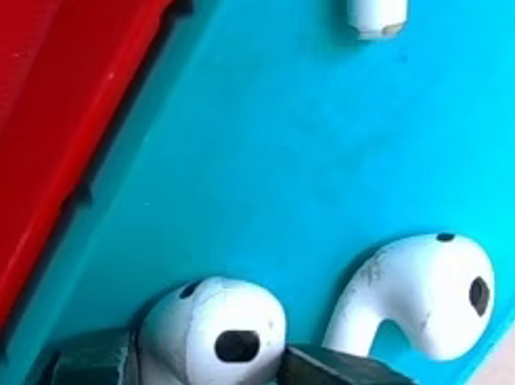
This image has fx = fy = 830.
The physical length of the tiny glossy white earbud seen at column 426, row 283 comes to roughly two centimetres.
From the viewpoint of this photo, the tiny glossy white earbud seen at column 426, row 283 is ten centimetres away.
